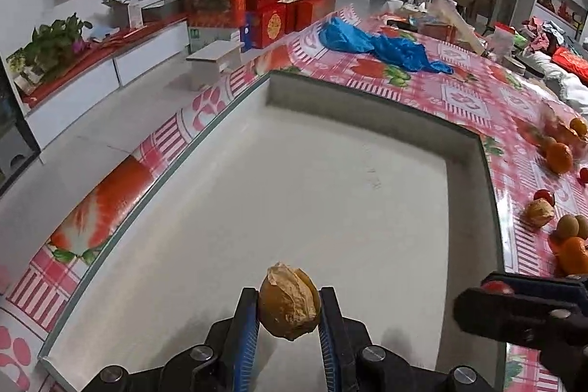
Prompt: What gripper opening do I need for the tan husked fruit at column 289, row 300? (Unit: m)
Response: 0.023 m

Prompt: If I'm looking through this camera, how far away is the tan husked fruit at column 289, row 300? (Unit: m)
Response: Roughly 0.104 m from the viewpoint.

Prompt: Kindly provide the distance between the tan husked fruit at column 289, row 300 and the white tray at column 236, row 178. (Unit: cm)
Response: About 13.2 cm.

